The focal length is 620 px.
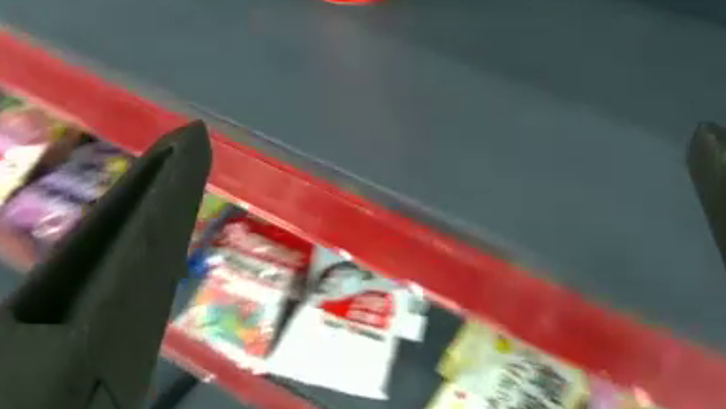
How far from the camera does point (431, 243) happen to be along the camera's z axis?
13.18 inches

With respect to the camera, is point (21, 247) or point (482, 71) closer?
point (482, 71)

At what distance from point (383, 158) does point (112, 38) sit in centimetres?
22.7

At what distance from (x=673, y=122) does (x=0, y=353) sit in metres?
0.411

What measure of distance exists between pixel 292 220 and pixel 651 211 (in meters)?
0.209

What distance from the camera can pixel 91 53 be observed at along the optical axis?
43.7 cm

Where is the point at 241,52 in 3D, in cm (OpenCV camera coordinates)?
(-8.5, -10.9, 44.0)

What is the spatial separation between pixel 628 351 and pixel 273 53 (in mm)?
297

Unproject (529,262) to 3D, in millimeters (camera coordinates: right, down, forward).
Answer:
(88, 30, 324)

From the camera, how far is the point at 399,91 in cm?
41.3

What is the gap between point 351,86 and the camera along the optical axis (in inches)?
16.36

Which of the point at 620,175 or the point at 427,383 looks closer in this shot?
the point at 620,175

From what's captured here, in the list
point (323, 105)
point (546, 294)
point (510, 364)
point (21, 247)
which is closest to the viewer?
point (546, 294)

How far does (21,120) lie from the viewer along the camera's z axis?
0.945m

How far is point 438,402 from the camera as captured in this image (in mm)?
684

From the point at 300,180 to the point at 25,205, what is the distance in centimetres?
67.2

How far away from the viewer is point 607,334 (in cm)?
30.7

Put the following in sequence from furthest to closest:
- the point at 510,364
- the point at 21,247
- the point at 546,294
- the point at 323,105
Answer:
the point at 21,247 > the point at 510,364 > the point at 323,105 > the point at 546,294

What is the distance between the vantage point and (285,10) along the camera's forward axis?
47.7 cm

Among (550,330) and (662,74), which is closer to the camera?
(550,330)

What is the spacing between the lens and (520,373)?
69.6 cm

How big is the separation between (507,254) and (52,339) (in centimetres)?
27.5

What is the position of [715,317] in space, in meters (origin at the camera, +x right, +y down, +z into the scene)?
(0.176, 0.056, 0.302)
